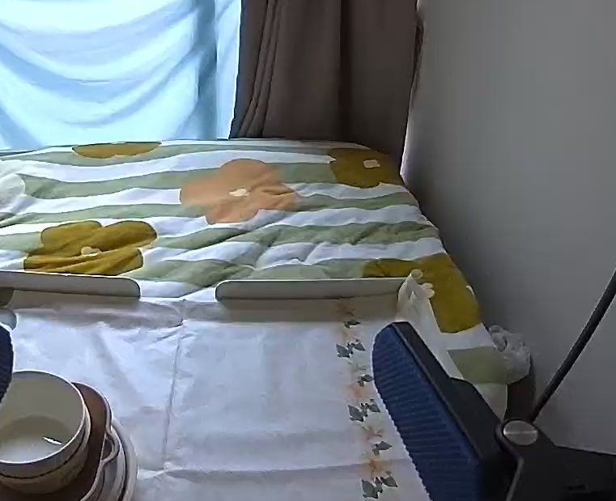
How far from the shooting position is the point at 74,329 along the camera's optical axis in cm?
54.3

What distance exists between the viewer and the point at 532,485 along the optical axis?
72 millimetres

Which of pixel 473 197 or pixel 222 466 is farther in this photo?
pixel 473 197

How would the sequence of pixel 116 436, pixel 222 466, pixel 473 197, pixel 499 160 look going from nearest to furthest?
pixel 116 436, pixel 222 466, pixel 499 160, pixel 473 197

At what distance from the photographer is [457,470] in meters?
0.086

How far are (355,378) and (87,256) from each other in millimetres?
635

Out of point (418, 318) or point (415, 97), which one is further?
point (415, 97)

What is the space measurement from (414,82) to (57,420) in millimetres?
1385

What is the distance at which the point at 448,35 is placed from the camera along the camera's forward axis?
119.1 cm

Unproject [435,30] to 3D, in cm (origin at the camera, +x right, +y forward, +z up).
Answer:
(38.1, 125.9, 59.0)

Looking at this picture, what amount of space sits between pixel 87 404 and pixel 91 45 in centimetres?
136.7

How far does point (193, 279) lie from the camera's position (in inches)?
35.24

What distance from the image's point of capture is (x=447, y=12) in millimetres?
1175

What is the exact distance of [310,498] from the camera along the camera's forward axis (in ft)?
1.337

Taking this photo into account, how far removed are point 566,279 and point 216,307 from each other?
2.043 ft

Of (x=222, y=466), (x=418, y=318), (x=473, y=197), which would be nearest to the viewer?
(x=222, y=466)

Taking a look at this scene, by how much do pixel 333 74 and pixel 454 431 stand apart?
1.464m

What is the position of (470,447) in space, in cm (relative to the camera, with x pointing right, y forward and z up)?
(3.2, 8.4, -3.6)

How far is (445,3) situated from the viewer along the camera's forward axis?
3.844 feet

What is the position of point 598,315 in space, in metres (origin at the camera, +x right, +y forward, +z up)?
(0.343, 0.503, -0.083)

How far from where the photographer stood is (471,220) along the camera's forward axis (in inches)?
46.22

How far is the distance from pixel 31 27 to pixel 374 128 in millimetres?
1159

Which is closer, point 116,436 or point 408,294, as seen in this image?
point 116,436
